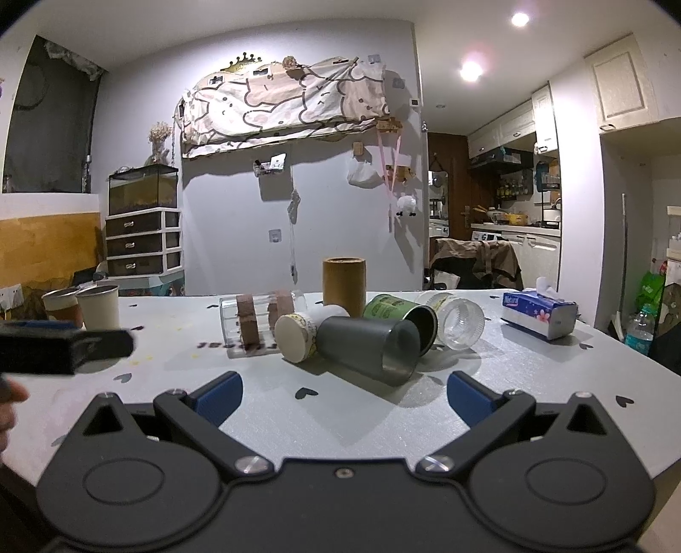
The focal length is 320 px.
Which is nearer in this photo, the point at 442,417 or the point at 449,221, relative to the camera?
the point at 442,417

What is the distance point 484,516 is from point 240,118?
155.2cm

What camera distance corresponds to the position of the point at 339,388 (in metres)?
0.35

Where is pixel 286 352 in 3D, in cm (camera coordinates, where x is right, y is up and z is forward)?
(-8.4, -7.9, 42.5)

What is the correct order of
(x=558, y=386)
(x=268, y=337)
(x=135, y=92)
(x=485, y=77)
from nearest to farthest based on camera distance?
(x=558, y=386), (x=268, y=337), (x=135, y=92), (x=485, y=77)

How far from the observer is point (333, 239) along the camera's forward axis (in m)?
1.41

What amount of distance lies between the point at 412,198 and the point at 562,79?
149.9 centimetres

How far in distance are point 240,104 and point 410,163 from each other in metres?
0.84

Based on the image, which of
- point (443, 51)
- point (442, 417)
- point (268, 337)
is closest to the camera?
point (442, 417)

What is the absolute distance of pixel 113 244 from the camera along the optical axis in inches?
45.35

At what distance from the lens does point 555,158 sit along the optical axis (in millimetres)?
1875

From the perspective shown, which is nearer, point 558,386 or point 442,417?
point 442,417

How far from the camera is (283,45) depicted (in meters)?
1.18

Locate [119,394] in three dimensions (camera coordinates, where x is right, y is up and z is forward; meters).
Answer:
(-0.284, -0.123, 0.306)

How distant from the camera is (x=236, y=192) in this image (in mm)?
1350

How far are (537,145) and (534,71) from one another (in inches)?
24.11

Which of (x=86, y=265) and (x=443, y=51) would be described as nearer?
(x=86, y=265)

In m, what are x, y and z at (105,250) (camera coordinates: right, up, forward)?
(-1.377, 0.254, 1.404)

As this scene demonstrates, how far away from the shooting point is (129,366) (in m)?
0.39

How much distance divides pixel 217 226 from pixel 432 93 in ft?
6.57

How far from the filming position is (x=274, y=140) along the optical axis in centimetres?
126.1

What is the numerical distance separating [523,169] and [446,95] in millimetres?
1284

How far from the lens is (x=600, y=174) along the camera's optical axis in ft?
4.15
